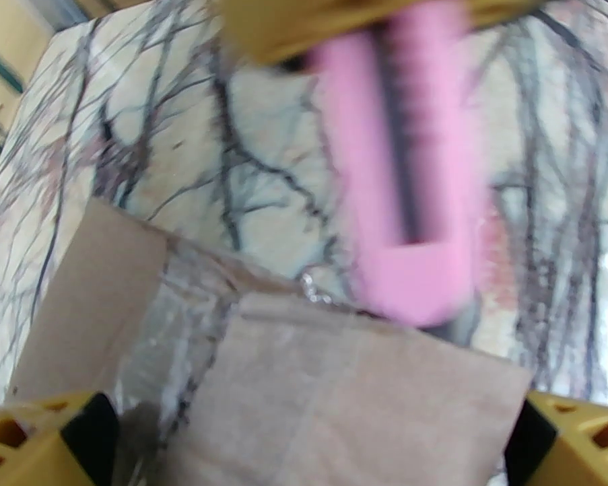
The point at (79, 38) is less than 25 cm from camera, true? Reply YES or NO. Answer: NO
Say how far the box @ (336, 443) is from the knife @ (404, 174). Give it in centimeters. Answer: 5.2 cm
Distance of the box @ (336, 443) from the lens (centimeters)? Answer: 7.9 cm
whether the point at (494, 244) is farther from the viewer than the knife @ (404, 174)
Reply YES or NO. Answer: YES
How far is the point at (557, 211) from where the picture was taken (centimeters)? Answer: 24.7 cm
